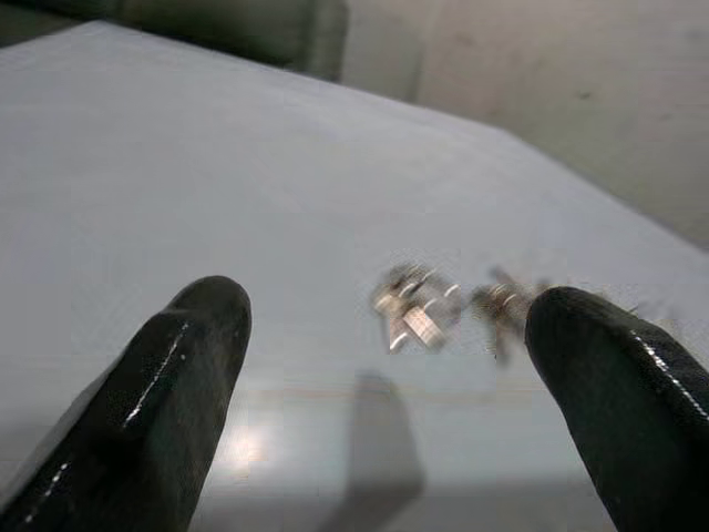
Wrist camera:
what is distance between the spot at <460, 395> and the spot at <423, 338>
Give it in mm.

33mm.

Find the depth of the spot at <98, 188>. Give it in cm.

23.1cm.

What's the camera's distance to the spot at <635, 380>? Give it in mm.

69mm.

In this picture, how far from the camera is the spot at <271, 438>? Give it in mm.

136mm.

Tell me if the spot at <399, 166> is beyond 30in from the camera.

No.

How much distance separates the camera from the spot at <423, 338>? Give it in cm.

20.3cm.

